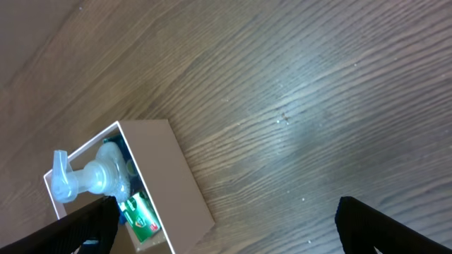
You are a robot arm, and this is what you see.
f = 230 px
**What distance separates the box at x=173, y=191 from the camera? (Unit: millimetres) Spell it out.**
Three hundred twelve millimetres.

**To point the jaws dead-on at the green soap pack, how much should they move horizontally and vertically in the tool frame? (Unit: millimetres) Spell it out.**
Left by one hundred forty-four millimetres; down by two hundred eighteen millimetres.

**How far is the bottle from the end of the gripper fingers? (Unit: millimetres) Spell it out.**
Two hundred thirty-eight millimetres.

